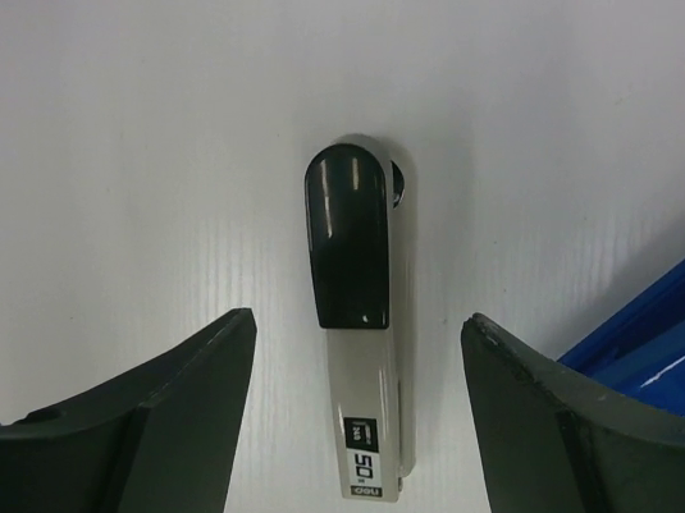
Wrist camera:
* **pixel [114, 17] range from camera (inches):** 10
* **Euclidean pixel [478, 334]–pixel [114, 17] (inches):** 9
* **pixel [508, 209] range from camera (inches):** 8
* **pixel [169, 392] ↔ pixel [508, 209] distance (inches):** 7
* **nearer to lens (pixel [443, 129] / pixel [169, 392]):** pixel [169, 392]
